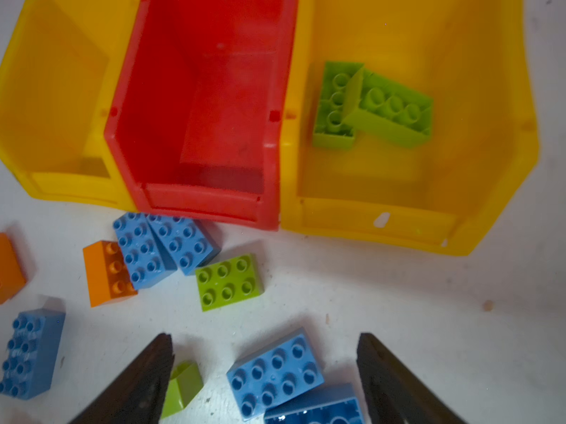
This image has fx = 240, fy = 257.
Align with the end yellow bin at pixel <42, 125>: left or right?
Pretty sure it's left.

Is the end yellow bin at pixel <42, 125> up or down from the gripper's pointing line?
Move up.

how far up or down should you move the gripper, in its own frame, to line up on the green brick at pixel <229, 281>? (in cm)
Shift 4.3 cm down.

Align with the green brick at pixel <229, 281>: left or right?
Pretty sure it's left.

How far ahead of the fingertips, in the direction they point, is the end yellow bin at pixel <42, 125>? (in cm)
That'd be 18.4 cm.

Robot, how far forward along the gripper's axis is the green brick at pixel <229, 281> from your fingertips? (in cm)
I'd say 8.3 cm.

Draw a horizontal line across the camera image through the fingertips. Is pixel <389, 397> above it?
No.

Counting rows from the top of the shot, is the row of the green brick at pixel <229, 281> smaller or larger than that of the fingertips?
The row number is smaller for the green brick at pixel <229, 281>.

